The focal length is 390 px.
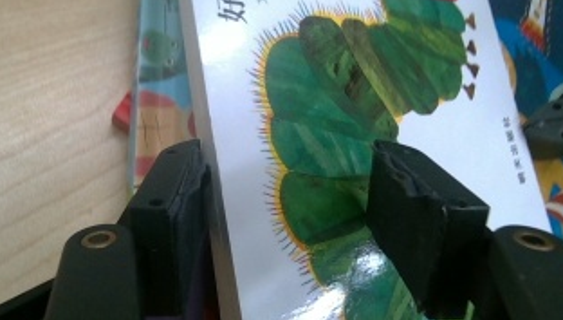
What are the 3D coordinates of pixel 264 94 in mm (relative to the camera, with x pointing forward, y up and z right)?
(98, 16, -4)

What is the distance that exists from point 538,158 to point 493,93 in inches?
1.39

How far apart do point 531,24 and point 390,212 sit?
0.539ft

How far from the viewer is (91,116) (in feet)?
0.41

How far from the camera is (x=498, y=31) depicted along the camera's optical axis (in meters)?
0.18

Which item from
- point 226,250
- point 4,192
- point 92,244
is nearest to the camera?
point 92,244

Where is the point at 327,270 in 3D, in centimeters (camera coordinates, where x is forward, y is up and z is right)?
(9.4, -2.6, 1.1)

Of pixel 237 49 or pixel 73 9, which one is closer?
pixel 237 49

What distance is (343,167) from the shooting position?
0.336 ft

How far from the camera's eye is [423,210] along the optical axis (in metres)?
0.08

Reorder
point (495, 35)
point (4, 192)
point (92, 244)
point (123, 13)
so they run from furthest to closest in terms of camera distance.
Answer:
point (495, 35) > point (123, 13) > point (4, 192) > point (92, 244)

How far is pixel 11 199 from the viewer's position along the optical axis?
0.361ft

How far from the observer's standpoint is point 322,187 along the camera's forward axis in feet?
0.32

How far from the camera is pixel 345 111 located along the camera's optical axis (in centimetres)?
10.7

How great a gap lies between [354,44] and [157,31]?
60 mm

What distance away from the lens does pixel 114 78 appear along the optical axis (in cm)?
13.0

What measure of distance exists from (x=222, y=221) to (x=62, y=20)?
93mm

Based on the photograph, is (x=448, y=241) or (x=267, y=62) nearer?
(x=448, y=241)

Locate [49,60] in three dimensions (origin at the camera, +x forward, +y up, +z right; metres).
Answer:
(0.122, 0.032, -0.076)

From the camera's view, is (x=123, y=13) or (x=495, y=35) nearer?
(x=123, y=13)

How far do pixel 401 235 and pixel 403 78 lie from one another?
0.190 ft

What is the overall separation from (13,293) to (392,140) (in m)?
0.12

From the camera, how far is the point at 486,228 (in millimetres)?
71
